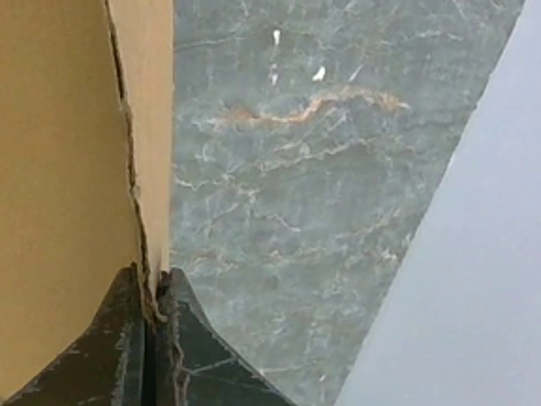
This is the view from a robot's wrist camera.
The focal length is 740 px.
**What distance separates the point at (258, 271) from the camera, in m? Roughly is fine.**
about 0.48 m

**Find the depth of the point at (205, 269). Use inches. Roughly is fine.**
about 17 in

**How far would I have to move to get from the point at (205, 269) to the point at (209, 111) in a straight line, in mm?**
about 99 mm

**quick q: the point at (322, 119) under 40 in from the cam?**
yes

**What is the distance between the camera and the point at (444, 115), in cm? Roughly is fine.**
about 57 cm

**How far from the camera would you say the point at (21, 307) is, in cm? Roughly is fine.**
about 21 cm

